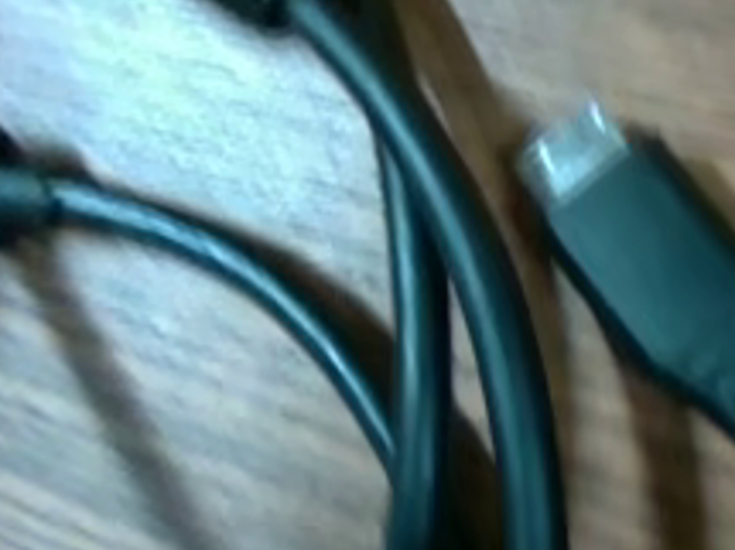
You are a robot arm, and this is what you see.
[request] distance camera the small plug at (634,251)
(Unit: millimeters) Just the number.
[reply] 101
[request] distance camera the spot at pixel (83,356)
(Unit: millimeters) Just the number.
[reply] 132
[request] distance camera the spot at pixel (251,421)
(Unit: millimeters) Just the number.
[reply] 123
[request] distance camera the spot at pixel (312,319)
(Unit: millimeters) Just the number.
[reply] 118
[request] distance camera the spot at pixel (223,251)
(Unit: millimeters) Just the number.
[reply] 123
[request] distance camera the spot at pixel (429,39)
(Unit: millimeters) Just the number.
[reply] 117
